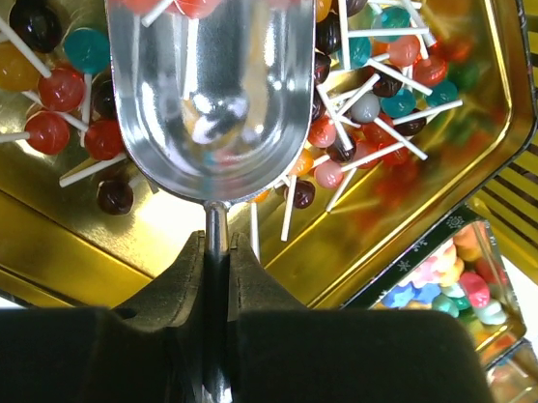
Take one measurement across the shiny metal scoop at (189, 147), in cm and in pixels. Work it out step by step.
True size ≈ 5.3 cm
Edge pixels: (128, 150), (303, 142)
Size in pixels = √((303 − 128)² + (150 − 142)²) = 175 px
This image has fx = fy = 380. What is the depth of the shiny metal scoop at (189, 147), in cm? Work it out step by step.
Distance = focal length × true size ÷ size in pixels = 380 × 5.3 ÷ 175 = 11.5 cm
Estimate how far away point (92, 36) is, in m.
0.119
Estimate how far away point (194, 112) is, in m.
0.118
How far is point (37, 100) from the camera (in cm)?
12.7
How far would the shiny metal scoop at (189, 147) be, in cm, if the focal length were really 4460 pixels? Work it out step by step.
Distance = focal length × true size ÷ size in pixels = 4460 × 5.3 ÷ 175 = 135.1 cm
